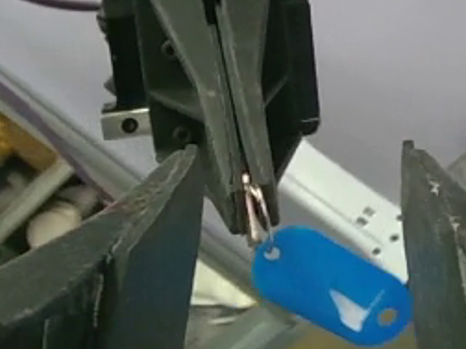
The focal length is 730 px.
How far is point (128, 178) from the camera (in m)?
0.825
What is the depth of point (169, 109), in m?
0.253
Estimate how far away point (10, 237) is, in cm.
256.9
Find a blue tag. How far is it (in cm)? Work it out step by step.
Position in the image: (307, 274)
Endpoints: (315, 321), (349, 252)
Apparent size = √((349 − 315)² + (321 − 252)²) = 77 px
True size ≈ 2.0 cm
Depth = focal length × true size / apparent size = 730 × 2.0 / 77 = 19.0 cm
